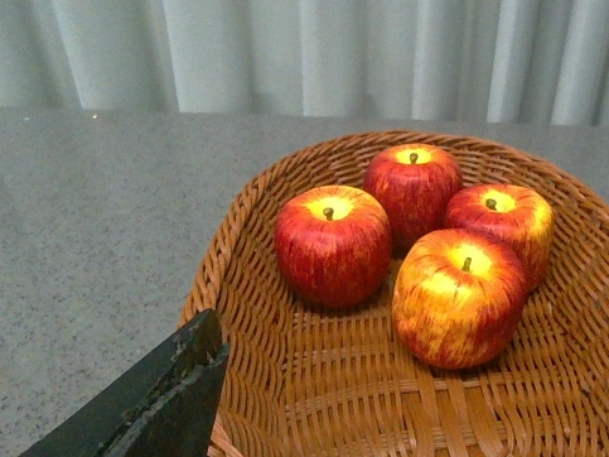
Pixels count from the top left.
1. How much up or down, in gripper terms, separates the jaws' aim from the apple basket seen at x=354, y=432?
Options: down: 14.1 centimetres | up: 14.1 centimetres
down: 14.1 centimetres
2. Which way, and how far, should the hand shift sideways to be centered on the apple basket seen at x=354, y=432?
left: 2.0 centimetres
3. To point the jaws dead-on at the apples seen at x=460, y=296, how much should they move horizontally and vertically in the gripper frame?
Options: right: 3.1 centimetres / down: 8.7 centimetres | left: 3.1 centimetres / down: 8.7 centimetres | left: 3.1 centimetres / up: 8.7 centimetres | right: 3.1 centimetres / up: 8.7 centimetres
right: 3.1 centimetres / down: 8.7 centimetres
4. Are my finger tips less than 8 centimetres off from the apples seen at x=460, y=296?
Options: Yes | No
No
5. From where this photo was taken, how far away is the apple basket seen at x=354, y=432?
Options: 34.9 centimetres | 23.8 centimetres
23.8 centimetres
